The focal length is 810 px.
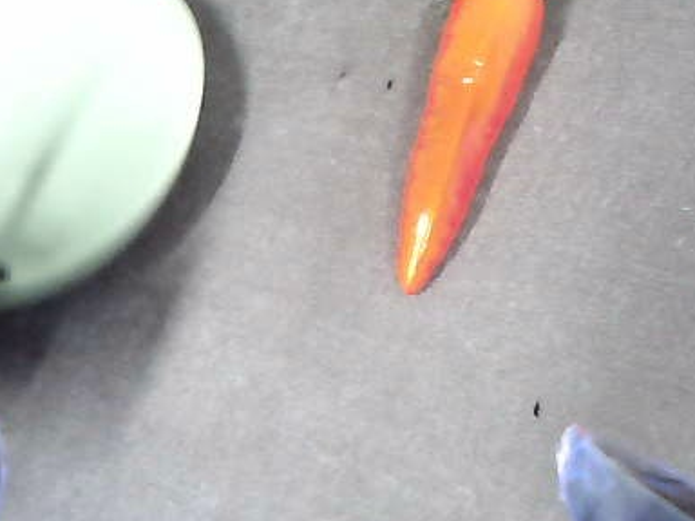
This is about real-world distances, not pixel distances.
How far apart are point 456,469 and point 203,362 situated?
0.12 m

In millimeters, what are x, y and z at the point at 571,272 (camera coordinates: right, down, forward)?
(91, 5, 343)

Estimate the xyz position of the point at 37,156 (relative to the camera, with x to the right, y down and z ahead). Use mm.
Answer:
(-163, -55, 421)

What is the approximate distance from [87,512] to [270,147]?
0.617ft

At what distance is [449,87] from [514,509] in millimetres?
172

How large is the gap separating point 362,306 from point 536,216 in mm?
83

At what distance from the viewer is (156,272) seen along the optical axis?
1.255 ft

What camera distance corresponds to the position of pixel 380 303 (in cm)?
35.5

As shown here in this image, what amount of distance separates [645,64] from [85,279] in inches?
10.60

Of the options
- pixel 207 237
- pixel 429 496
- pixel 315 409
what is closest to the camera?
pixel 429 496

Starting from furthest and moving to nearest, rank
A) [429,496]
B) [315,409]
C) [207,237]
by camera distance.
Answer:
[207,237] → [315,409] → [429,496]

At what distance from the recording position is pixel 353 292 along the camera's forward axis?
359mm

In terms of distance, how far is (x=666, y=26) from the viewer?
0.37 meters

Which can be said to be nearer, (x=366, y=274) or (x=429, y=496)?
(x=429, y=496)

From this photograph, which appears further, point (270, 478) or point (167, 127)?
point (167, 127)

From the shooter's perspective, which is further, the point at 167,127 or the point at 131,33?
the point at 131,33

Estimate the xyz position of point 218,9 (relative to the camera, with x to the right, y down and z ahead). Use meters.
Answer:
(-0.068, -0.131, 0.429)

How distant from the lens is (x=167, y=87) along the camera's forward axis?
41.4 cm

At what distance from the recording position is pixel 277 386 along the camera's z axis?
0.35m

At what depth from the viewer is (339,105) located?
394mm

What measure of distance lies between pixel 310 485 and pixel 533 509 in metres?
0.09

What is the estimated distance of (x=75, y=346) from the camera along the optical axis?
1.237 feet

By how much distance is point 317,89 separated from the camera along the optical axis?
399 millimetres
